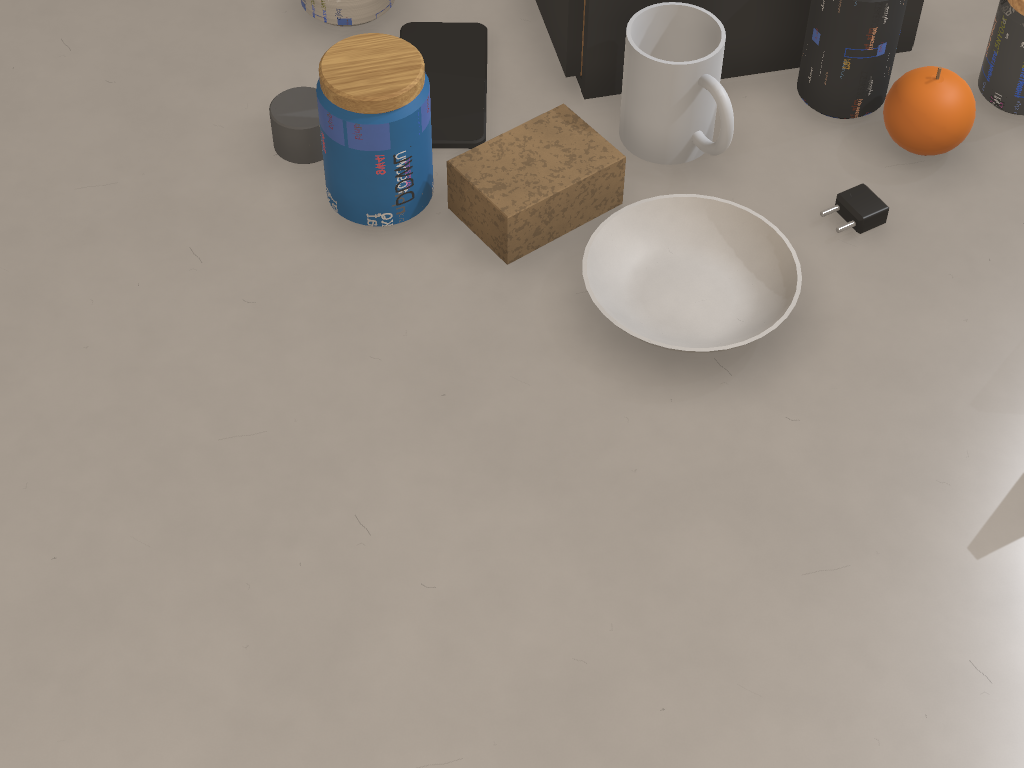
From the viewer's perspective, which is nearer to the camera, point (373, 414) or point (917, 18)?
point (373, 414)

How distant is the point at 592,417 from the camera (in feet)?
3.700

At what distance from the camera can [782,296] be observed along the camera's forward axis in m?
1.173

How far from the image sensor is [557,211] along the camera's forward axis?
1214 mm

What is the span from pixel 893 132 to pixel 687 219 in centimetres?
18.2

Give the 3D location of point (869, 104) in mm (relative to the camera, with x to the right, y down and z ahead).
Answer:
(274, -214, 1310)

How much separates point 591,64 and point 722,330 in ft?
0.863

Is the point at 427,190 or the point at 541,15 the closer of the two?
the point at 427,190

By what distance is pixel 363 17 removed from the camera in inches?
54.40

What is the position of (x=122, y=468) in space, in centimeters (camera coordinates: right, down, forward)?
(-25.0, 5.4, 109.7)

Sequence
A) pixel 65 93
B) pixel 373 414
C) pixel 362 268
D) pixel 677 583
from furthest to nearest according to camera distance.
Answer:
pixel 65 93, pixel 362 268, pixel 373 414, pixel 677 583

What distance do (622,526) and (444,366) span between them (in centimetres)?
17.5

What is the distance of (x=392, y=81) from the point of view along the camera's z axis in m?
1.160

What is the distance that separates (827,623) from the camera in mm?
1026

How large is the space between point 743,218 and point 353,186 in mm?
278

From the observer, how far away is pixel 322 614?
3.370 feet

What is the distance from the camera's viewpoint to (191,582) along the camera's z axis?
104.1 centimetres
